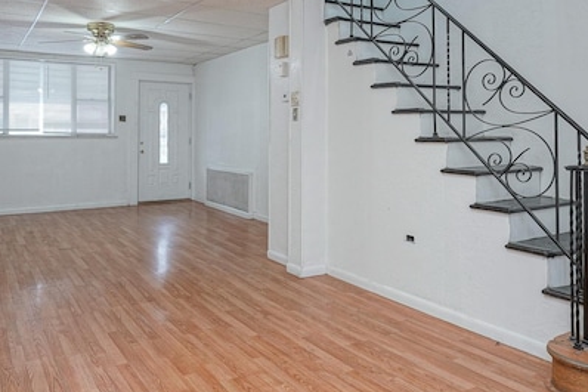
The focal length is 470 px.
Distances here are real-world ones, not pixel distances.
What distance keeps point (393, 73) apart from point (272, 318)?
7.67ft

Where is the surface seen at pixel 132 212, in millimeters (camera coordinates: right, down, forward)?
(-2765, 265, 7890)

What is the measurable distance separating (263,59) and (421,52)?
3.11m

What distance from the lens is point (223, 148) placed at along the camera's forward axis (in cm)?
822

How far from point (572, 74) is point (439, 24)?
4.41ft

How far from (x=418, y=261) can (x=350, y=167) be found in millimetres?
1040

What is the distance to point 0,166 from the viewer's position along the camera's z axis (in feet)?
24.0

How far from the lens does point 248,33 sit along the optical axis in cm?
623

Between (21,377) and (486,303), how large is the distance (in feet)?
9.38

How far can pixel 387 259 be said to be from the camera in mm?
4031

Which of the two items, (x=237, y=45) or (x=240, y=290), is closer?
(x=240, y=290)

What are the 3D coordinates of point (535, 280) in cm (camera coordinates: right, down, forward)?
(144, 49, 300)

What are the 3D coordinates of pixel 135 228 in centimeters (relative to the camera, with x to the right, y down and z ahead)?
(-227, 45, 661)

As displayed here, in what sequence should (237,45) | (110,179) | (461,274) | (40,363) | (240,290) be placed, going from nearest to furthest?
1. (40,363)
2. (461,274)
3. (240,290)
4. (237,45)
5. (110,179)

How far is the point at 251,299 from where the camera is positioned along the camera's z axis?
394 centimetres

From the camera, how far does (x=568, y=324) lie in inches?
113

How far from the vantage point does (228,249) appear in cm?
556

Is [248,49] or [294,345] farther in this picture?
[248,49]

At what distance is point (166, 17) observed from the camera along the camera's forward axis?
5308 millimetres

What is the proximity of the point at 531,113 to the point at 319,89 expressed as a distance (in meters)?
1.80

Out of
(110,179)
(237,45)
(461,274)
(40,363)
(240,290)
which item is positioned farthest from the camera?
(110,179)

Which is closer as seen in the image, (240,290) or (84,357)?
(84,357)

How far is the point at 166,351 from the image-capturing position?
2970 mm
